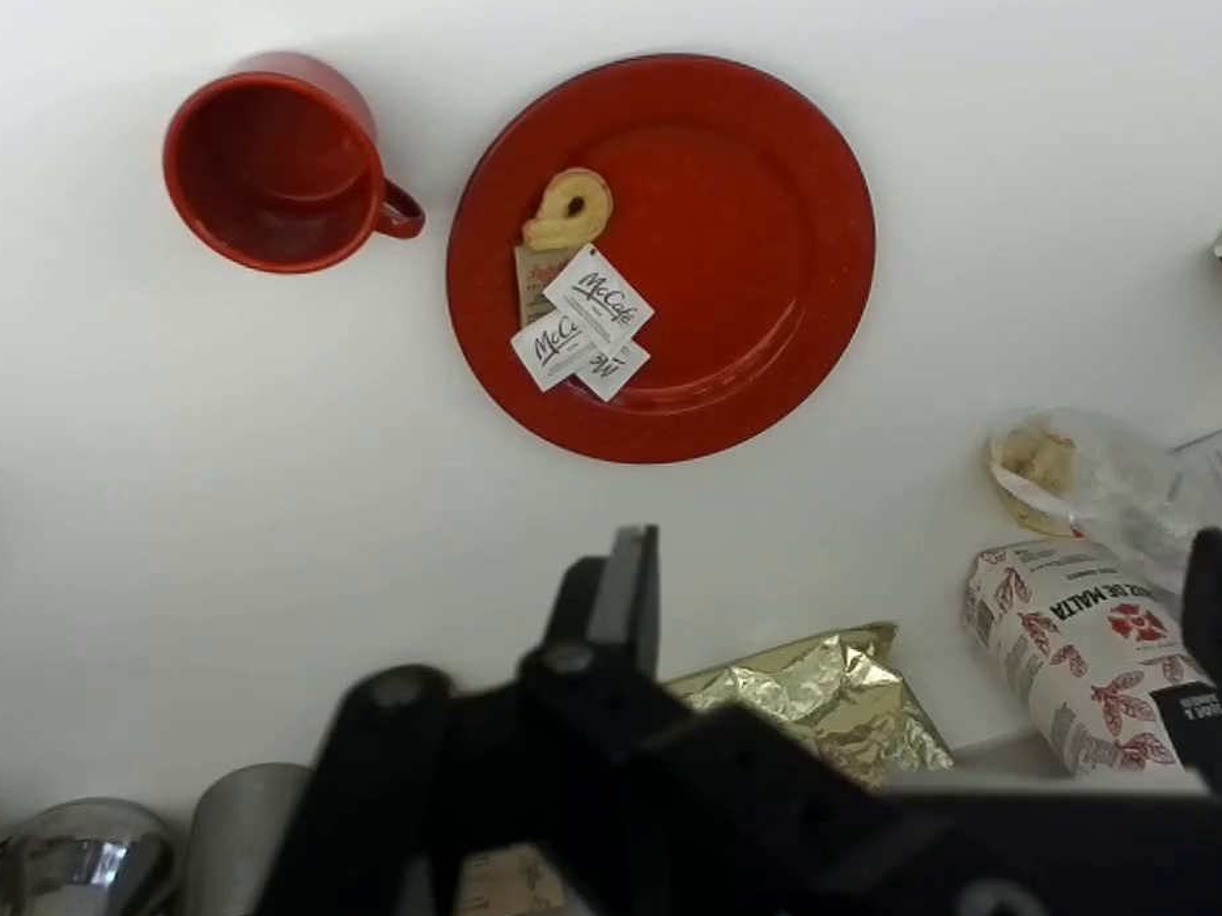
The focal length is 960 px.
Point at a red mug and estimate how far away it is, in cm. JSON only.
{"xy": [279, 172], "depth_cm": 48.3}
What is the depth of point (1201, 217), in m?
0.63
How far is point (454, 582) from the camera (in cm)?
66.3
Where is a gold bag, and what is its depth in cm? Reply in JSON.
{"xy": [814, 708], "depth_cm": 74.8}
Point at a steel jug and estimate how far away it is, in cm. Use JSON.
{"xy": [245, 826], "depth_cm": 68.9}
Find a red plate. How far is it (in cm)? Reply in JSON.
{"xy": [749, 250], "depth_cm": 57.3}
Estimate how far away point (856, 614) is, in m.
0.77
